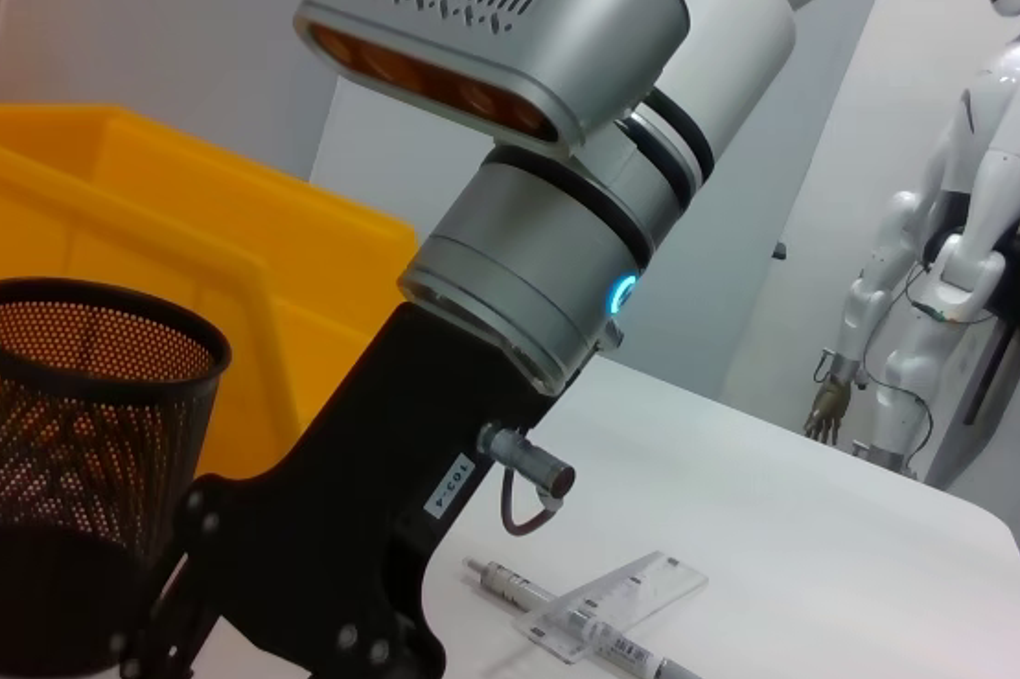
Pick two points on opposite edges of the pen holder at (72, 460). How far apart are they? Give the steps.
True size ≈ 13.0 cm
Edge pixels: (45, 677), (101, 284)
Size in the image = sqrt((101 - 45)^2 + (677 - 284)^2) = 397 px
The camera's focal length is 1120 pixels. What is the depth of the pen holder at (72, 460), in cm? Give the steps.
Depth = focal length * true size / size in the image = 1120 * 13.0 / 397 = 36.7 cm
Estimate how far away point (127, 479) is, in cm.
34.5
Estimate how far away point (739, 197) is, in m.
0.95
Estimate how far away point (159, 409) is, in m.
0.34
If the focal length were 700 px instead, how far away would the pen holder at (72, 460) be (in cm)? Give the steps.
Depth = focal length * true size / size in the image = 700 * 13.0 / 397 = 22.9 cm
